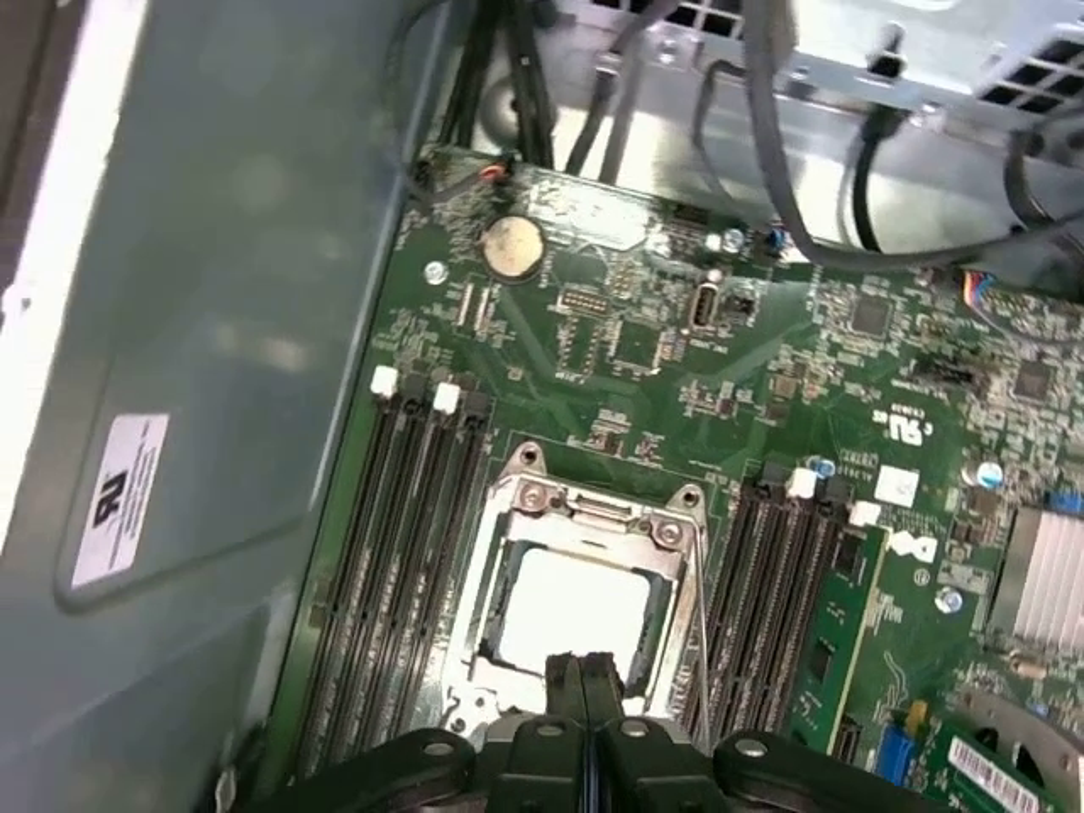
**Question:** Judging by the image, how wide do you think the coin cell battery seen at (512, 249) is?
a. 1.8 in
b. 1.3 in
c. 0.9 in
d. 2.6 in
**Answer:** c.

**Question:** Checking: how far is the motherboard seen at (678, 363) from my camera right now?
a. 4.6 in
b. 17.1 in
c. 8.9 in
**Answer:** c.

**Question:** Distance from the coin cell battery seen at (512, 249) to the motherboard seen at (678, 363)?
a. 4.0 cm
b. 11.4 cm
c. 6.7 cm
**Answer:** c.

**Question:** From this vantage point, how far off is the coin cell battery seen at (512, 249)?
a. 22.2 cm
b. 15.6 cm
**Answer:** a.

